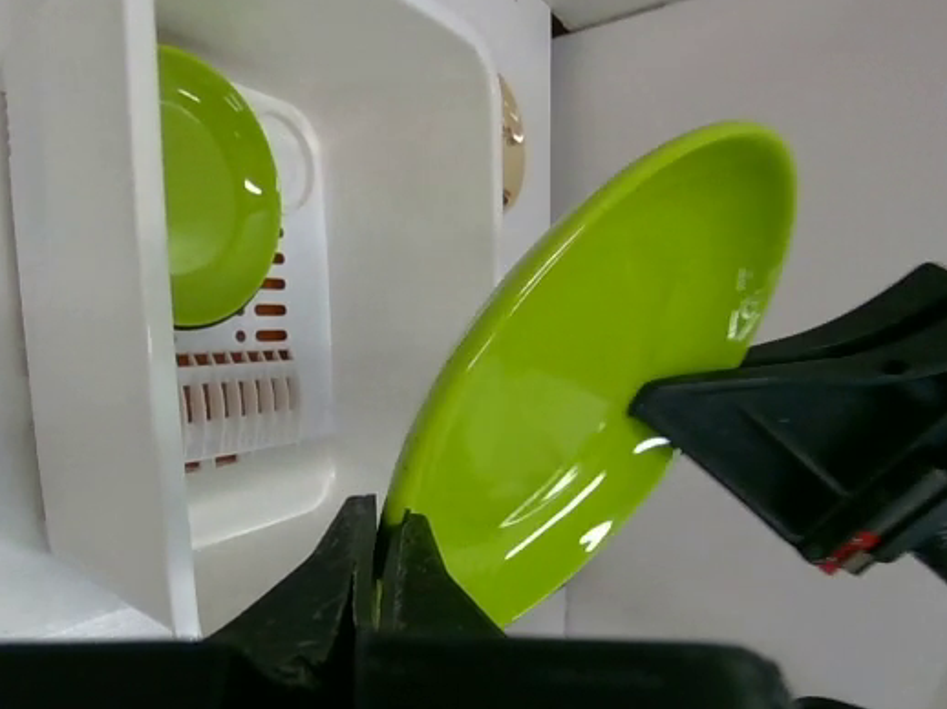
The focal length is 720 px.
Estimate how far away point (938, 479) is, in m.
0.22
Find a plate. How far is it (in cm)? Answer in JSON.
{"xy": [223, 209], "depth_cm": 43.7}
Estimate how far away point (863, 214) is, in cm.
75.6
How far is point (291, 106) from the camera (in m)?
0.51
